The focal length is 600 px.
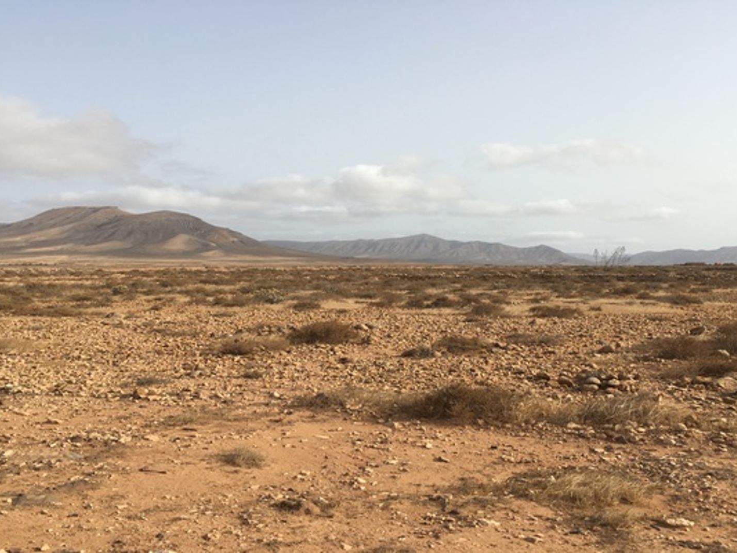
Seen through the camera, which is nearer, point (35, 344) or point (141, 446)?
point (141, 446)

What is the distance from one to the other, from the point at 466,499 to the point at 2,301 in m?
23.9

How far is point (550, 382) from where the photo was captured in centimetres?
968

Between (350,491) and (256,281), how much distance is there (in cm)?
3875

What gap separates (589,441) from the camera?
22.9 feet

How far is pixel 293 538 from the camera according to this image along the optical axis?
455cm

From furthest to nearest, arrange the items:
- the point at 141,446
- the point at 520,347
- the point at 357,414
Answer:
the point at 520,347, the point at 357,414, the point at 141,446

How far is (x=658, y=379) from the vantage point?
10.1 metres

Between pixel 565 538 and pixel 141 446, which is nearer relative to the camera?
pixel 565 538

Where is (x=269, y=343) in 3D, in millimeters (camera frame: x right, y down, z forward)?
(-2184, 1477, 13228)

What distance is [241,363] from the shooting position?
11588 millimetres

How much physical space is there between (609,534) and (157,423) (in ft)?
17.3

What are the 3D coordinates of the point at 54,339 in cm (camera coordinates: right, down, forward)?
(-772, 156, 1461)

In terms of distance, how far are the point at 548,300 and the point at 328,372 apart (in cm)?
1831

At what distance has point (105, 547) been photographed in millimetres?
4372

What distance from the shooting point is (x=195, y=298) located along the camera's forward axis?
90.8 ft

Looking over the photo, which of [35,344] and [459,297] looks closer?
[35,344]

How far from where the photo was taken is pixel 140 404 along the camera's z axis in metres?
8.41

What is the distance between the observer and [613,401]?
8031 mm

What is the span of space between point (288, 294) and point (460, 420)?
896 inches

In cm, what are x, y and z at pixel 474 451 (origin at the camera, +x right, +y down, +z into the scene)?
(116, 193, 665)

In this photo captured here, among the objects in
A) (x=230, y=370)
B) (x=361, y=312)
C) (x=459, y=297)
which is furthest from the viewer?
(x=459, y=297)

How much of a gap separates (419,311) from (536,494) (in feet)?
55.1
